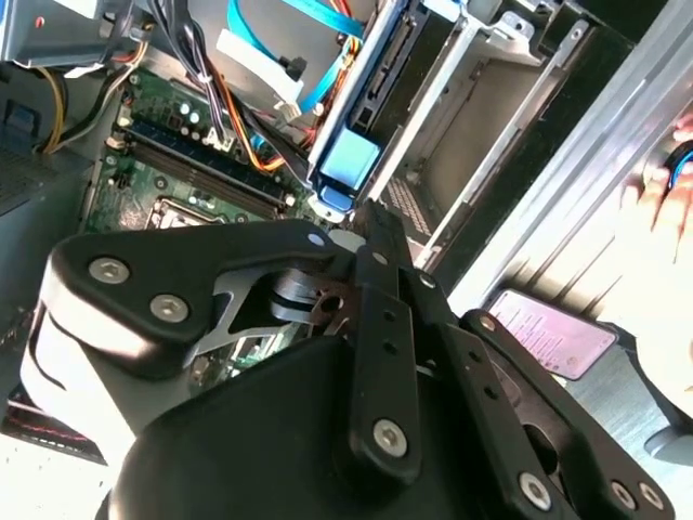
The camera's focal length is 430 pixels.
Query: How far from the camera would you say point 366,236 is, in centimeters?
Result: Roughly 13.8 cm
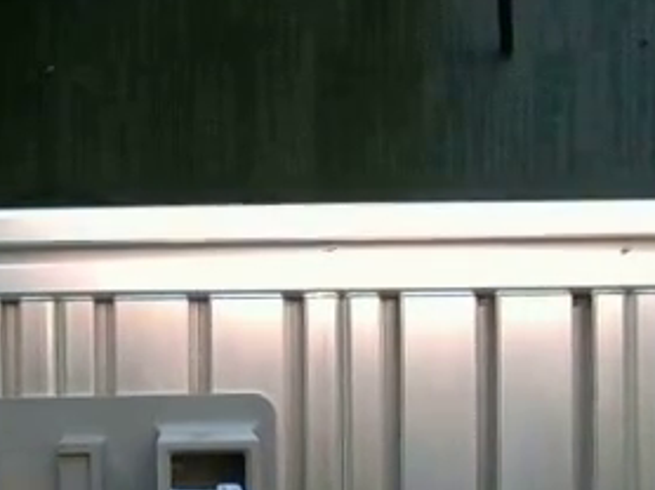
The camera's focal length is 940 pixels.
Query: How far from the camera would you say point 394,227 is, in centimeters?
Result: Roughly 39.5 cm
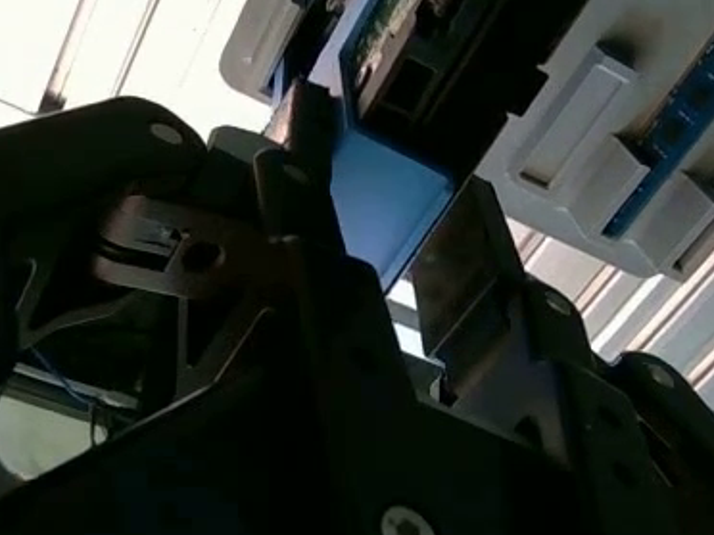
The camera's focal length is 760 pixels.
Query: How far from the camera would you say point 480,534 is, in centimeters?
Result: Roughly 7.2 cm
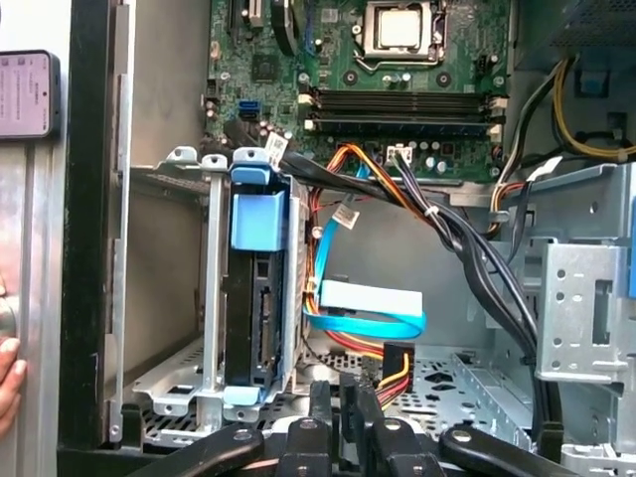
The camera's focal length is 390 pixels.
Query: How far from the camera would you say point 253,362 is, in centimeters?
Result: Roughly 19.2 cm
